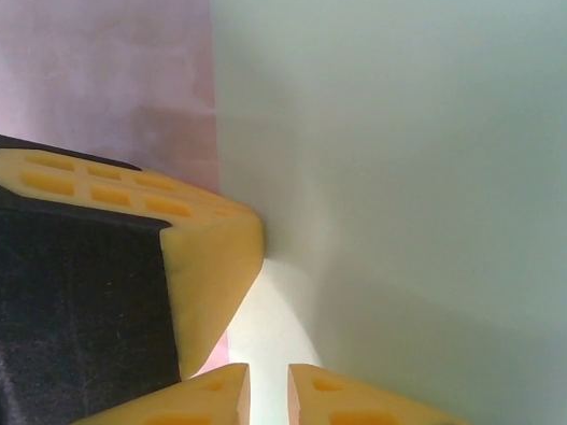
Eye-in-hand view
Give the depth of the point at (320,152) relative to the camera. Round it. Estimated at 10 centimetres.
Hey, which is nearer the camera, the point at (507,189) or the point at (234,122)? The point at (507,189), it seems.
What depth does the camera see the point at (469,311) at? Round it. That's 9 centimetres.
